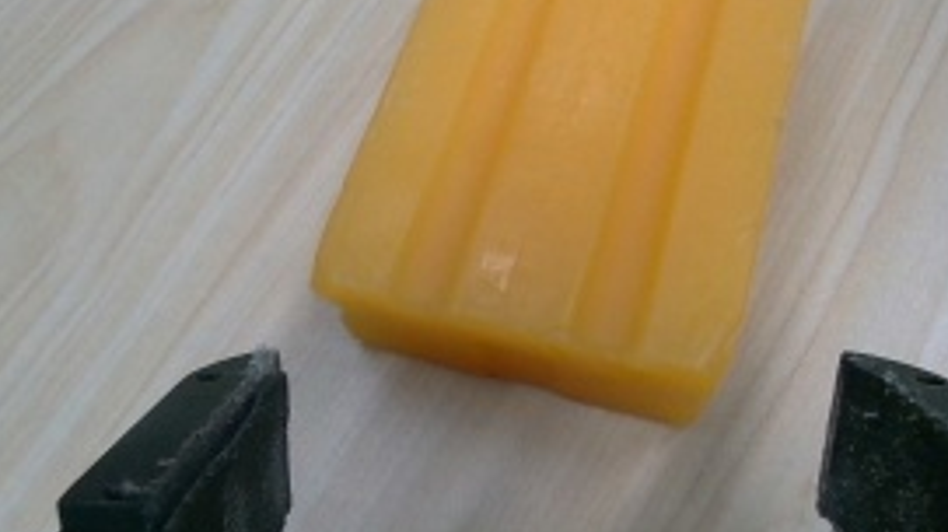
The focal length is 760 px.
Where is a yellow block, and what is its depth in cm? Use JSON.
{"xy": [536, 257], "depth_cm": 12.5}
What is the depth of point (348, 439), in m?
0.149
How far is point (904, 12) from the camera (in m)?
0.170
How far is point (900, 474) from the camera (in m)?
0.083
